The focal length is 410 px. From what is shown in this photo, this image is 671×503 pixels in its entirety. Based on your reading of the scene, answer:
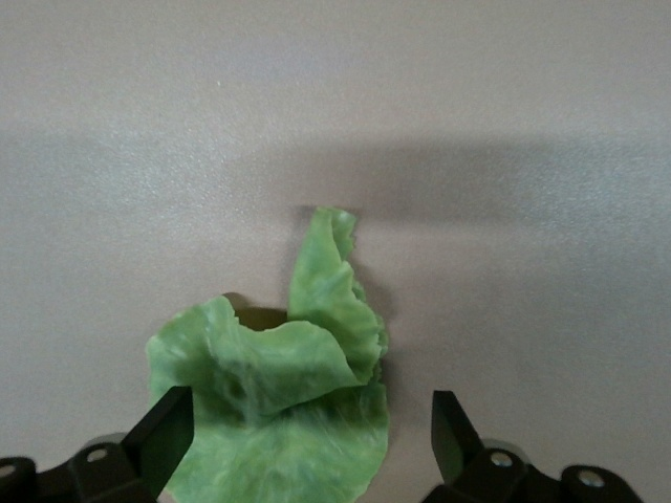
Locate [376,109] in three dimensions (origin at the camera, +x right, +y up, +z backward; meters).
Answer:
(0.014, 0.055, -0.151)

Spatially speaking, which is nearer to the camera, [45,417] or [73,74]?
[73,74]

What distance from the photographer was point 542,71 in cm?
14.8

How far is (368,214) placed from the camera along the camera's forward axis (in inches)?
6.23

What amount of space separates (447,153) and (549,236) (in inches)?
2.05

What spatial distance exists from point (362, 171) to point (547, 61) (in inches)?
3.08

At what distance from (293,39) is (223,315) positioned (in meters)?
0.107

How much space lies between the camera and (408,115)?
0.151 m

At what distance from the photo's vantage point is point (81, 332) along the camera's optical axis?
0.169 meters

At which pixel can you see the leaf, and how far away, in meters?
(281, 398), 0.155 meters

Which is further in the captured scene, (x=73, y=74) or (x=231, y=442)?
(x=231, y=442)

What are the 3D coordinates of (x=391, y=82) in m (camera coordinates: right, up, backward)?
(0.019, 0.064, -0.149)

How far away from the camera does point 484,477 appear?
9.7cm

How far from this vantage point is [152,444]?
4.68 inches

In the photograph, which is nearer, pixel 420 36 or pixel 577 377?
pixel 420 36

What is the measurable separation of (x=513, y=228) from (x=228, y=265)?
0.372ft

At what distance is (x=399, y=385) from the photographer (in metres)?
0.171

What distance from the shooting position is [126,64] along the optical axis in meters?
0.150
